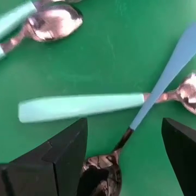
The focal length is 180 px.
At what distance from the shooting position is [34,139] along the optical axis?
161mm

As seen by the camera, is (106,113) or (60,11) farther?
(60,11)

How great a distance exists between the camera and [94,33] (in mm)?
174

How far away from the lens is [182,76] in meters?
0.153

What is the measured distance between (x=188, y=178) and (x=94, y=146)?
8.8cm

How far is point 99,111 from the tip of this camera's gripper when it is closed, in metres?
0.045

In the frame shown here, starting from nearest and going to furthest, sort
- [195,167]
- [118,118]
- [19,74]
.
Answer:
[195,167] < [118,118] < [19,74]

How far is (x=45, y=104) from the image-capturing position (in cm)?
15.4

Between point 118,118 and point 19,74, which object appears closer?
point 118,118

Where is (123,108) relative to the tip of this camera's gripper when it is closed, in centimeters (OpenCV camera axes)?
(0.3, -0.9, 4.0)

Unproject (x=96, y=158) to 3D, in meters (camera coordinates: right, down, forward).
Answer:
(-0.001, 0.048, 0.144)

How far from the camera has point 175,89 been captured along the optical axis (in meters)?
0.148

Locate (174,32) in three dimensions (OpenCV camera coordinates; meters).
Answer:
(0.074, -0.063, 0.163)

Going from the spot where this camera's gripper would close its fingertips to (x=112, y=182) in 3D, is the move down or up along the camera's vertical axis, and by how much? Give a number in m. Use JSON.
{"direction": "down", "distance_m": 0.046}

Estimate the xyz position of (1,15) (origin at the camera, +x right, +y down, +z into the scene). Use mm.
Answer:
(-101, -88, 193)

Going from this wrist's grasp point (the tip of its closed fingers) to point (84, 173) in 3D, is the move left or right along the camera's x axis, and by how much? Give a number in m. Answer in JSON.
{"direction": "left", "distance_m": 0.030}

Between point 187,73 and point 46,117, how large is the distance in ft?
0.424

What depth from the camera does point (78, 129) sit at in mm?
87

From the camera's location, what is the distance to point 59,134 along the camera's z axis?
0.269 feet

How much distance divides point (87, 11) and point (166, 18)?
0.079m

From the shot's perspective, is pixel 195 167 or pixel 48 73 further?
pixel 48 73

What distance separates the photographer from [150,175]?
142mm

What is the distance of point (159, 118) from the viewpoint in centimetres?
14.9

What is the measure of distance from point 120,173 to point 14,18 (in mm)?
173

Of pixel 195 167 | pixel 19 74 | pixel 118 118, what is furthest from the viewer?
pixel 19 74

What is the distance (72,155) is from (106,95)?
8.2 centimetres

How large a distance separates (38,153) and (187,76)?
0.448 feet
